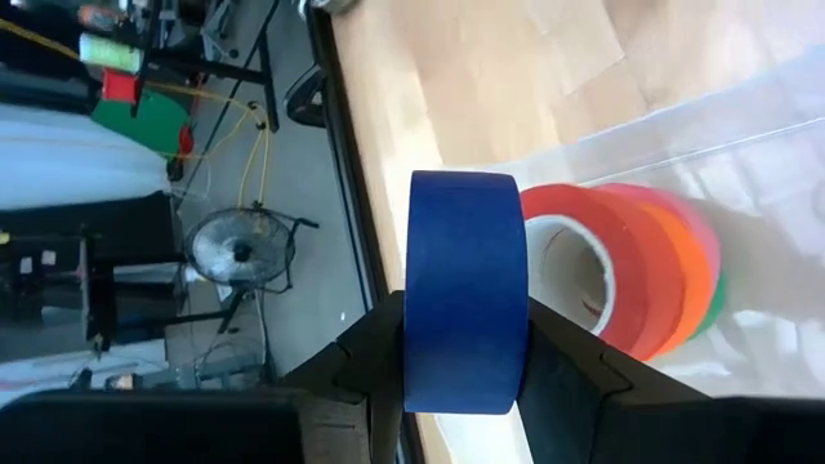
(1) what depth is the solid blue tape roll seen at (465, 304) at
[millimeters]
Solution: 83 millimeters
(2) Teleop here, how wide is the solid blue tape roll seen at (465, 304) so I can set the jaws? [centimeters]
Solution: 2.4 centimeters
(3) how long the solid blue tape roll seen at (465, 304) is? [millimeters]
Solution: 55 millimeters
